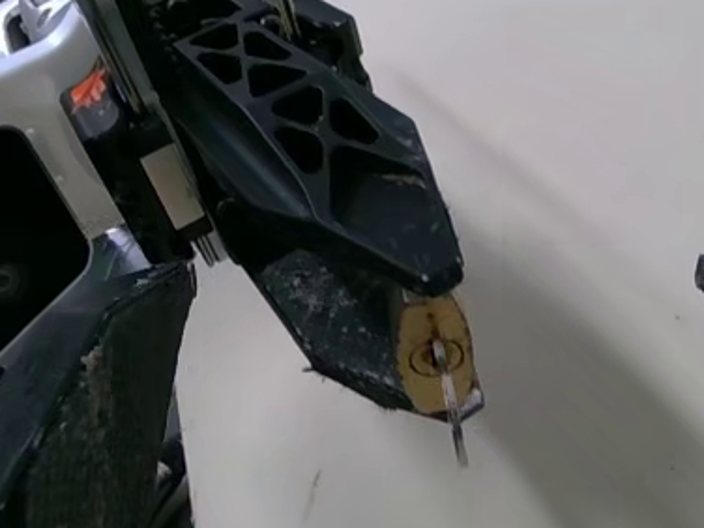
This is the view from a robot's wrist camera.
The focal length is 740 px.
farther object (the surface at (x=427, y=173) | the surface at (x=83, y=73)): The surface at (x=83, y=73)
nearer to lens (the surface at (x=285, y=193) / the surface at (x=88, y=223)): The surface at (x=285, y=193)
depth at the surface at (x=308, y=58): 12 centimeters
the surface at (x=418, y=313) vs the surface at (x=360, y=382) farther: The surface at (x=360, y=382)
est. distance the surface at (x=308, y=58) to the surface at (x=83, y=73): 6 centimeters
the surface at (x=427, y=173) ↔ the surface at (x=360, y=382) distance: 4 centimeters
